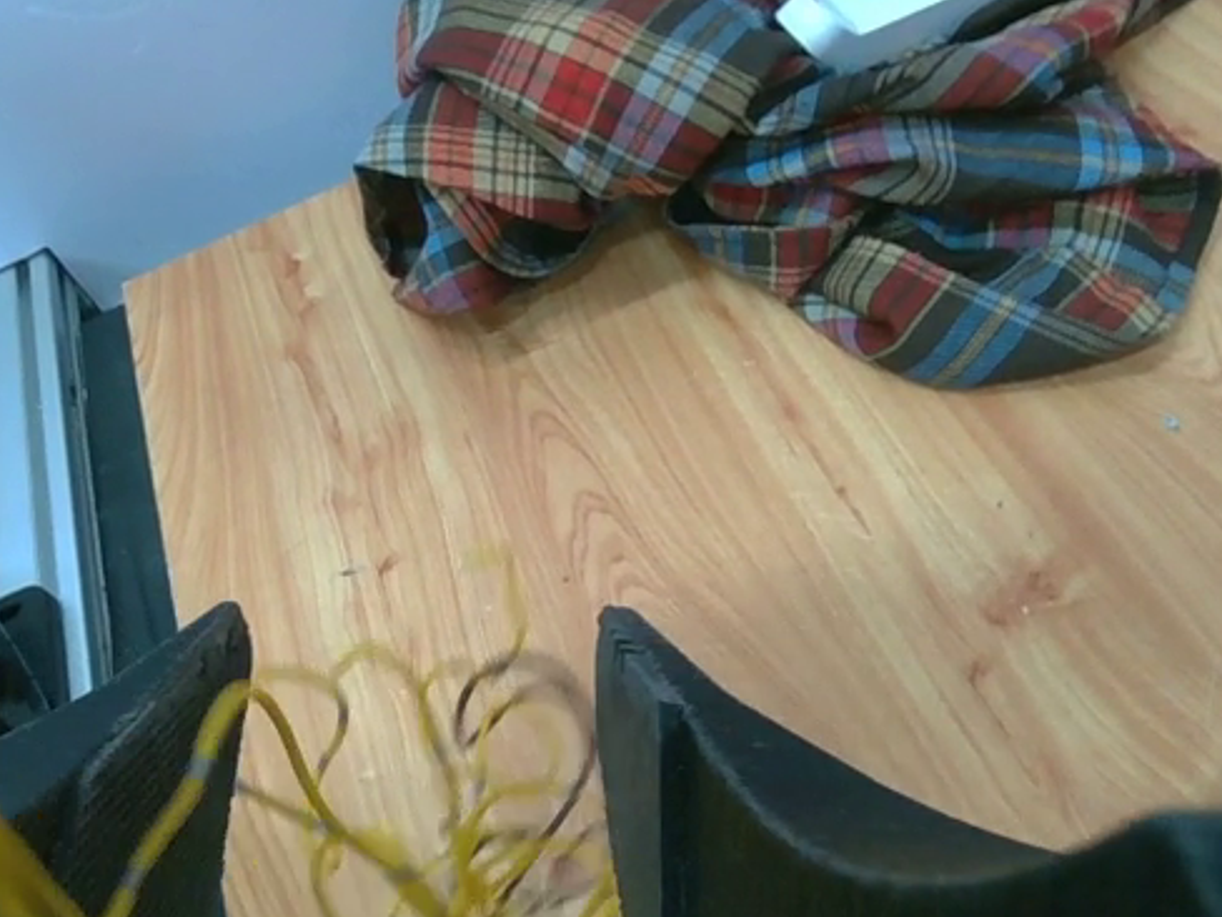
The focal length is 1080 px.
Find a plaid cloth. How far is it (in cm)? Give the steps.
Position in the image: (945, 196)
Opposite edges: (371, 141), (1180, 141)
Size in pixels = 1180 − 371 = 809 px
Physical size ≈ 28.8 cm
Depth = focal length × physical size ÷ size in pixels = 1080 × 28.8 ÷ 809 = 38.4 cm
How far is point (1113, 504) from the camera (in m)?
0.35
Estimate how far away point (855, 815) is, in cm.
7.7
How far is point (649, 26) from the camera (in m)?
0.38
